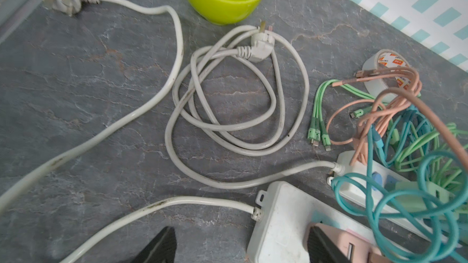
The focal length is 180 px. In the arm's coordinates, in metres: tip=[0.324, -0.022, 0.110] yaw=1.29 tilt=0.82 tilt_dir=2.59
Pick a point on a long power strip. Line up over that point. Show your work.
Long power strip: pixel (277, 252)
Going straight down, the gripper lands at: (212, 219)
Error right in the picture ≈ 0.054 m
Error up in the picture ≈ -0.026 m
Picture right, in the arm's axes = (cos(yaw), sin(yaw)) = (cos(1.29), sin(1.29)) = (0.277, 0.961)
Picture up, in the arm's axes = (-sin(yaw), cos(yaw)) = (-0.961, 0.277)
Move = error right × picture right + error up × picture up = 0.054 × (0.277, 0.961) + (-0.026) × (-0.961, 0.277) = (0.040, 0.045) m
Goal = tip + move = (0.324, -0.022) + (0.040, 0.045) = (0.364, 0.023) m
Distance to move = √(0.040² + 0.045²) = 0.060 m
Lined up to begin with (within 0.02 m)? 0.060 ≥ 0.02, so no
